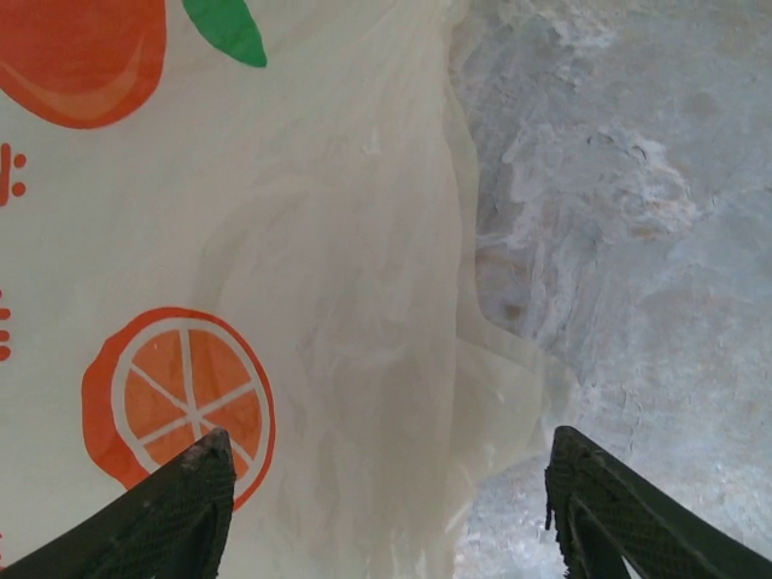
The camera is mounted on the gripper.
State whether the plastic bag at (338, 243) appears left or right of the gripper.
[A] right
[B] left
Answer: [B] left
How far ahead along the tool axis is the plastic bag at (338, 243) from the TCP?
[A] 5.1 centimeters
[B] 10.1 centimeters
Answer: [A] 5.1 centimeters
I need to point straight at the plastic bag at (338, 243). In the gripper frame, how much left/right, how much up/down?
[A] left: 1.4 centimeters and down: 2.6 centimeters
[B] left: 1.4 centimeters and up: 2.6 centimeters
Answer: [B] left: 1.4 centimeters and up: 2.6 centimeters
